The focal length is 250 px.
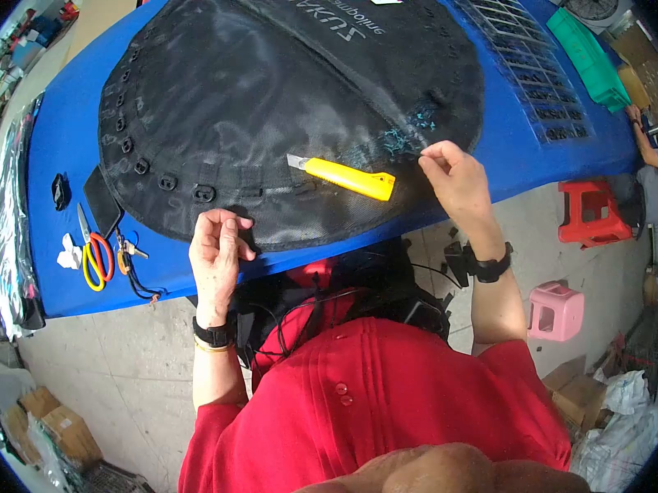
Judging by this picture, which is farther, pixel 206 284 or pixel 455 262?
pixel 455 262

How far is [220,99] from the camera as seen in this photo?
0.374 m

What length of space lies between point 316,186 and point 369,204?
83mm

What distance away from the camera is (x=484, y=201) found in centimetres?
26.4

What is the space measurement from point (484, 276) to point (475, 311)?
8.0cm

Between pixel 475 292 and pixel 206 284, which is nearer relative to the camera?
pixel 206 284

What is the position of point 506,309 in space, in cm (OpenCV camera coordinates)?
(25.2, 9.1, 28.7)

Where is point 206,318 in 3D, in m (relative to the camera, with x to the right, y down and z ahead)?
(-0.168, 0.100, 0.309)

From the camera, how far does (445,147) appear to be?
298 millimetres

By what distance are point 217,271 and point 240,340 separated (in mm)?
136

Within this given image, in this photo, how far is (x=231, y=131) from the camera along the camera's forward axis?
0.368m

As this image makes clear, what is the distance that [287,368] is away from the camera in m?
0.240

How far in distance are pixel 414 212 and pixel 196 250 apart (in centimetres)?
34.9

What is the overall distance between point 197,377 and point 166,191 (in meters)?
0.310

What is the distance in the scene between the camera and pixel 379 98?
36.4 cm

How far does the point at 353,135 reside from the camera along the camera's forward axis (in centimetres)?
36.6

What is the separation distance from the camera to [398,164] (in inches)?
14.43

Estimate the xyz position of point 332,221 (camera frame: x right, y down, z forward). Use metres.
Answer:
(0.005, -0.035, 0.363)

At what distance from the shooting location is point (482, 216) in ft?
0.871

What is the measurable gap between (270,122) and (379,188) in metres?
0.205
